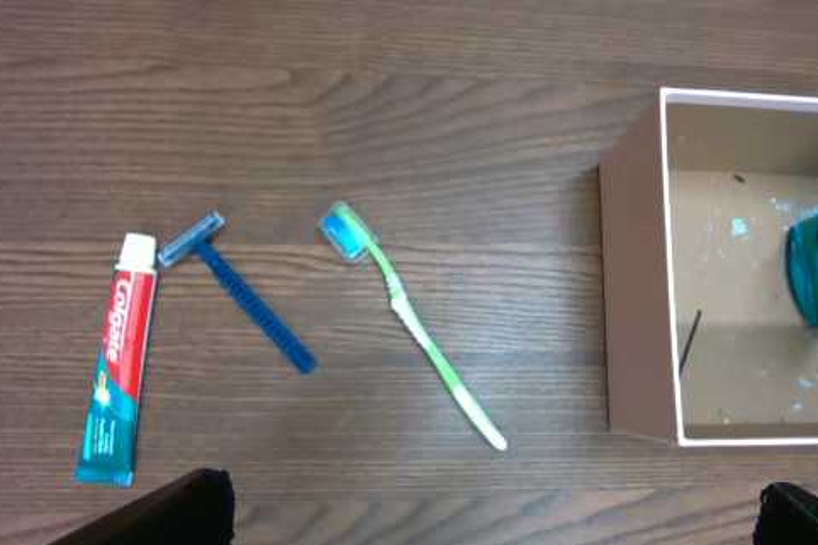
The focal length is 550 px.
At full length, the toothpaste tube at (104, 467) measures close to 145 mm.
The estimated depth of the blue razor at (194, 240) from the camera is 332 mm.
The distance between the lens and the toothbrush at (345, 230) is 349 mm.
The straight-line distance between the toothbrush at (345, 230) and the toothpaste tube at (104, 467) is 194 mm.
